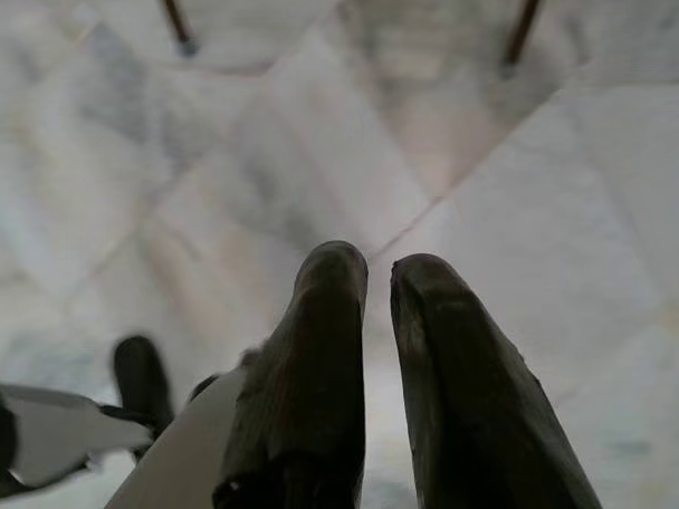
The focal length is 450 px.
- Tell me the distance between the surface at x=611, y=356 and the surface at x=340, y=90.
- Approx. 547 millimetres.
- Estimate depth: the surface at x=161, y=287.
- Approx. 687 millimetres.
- How far is it from the surface at x=161, y=287 over to the surface at x=404, y=56?
- Approx. 503 millimetres.
- If I'm looking through this camera, how far away is the surface at x=611, y=356?
- Approx. 632 millimetres.
- How far is the surface at x=97, y=257 from where the picture was taken?
- Approx. 695 millimetres.
